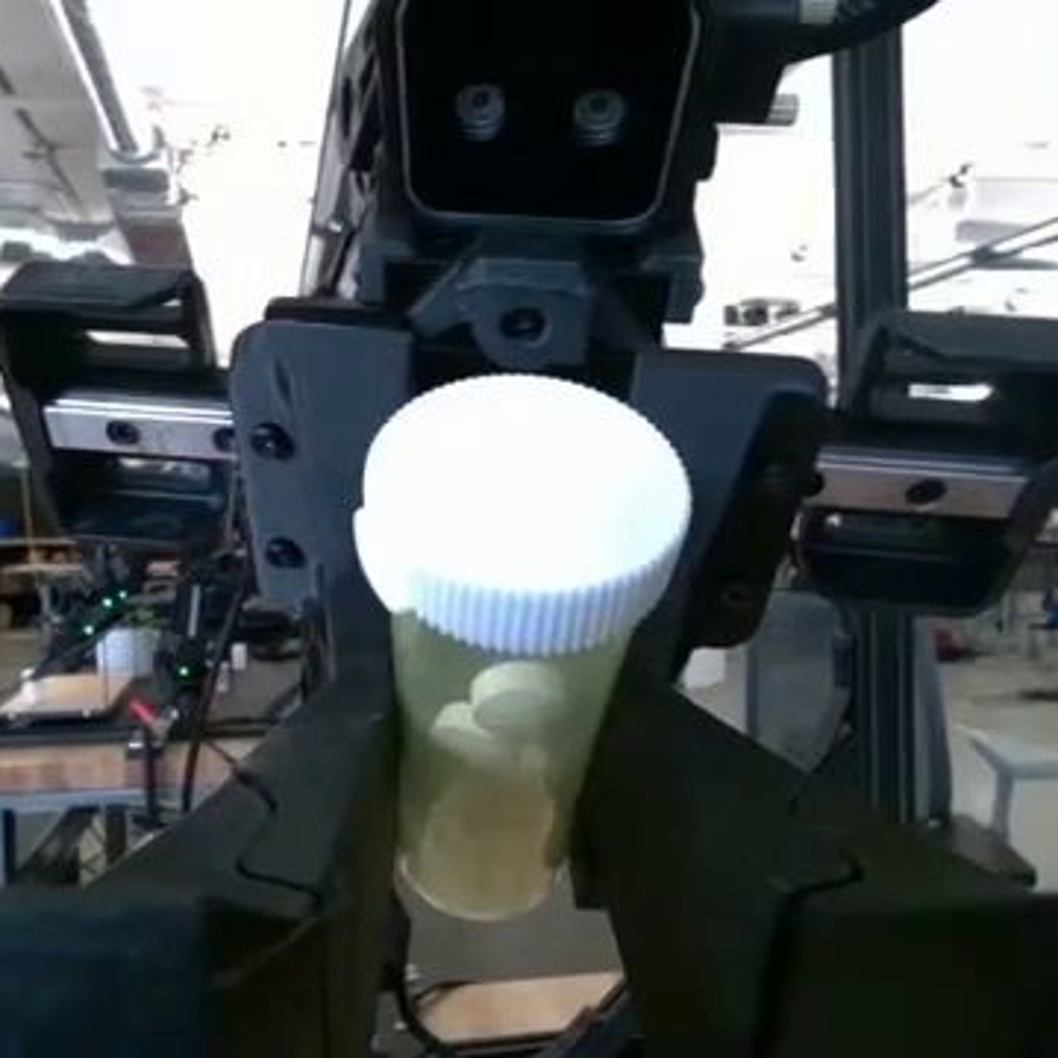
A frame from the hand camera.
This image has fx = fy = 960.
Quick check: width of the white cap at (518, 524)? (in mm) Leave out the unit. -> 25
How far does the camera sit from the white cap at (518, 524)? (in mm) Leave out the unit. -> 71
